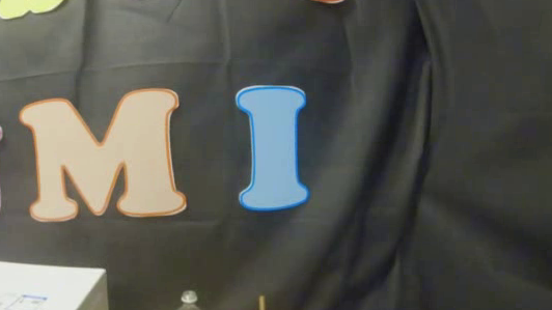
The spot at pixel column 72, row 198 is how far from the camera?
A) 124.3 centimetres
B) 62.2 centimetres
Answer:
B
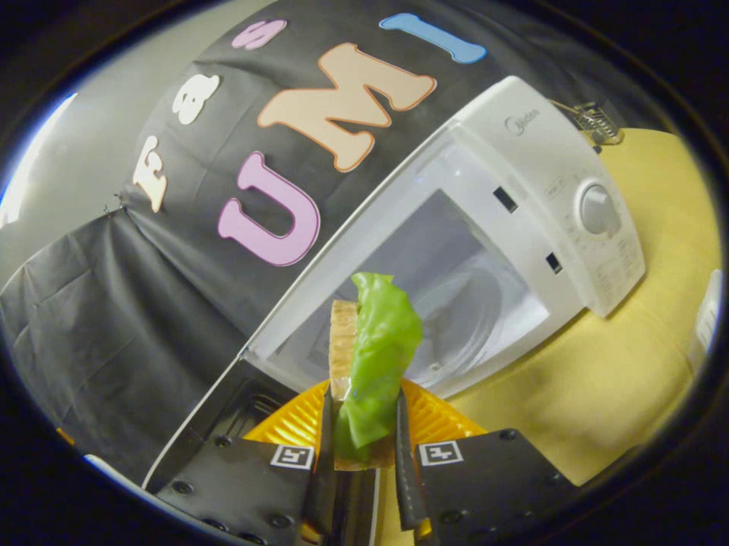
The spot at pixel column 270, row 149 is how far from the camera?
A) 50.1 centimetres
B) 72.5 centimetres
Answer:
A
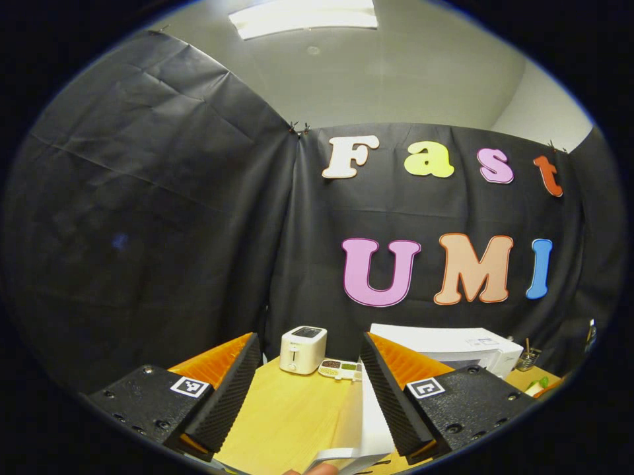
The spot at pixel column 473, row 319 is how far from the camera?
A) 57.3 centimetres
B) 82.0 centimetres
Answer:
A
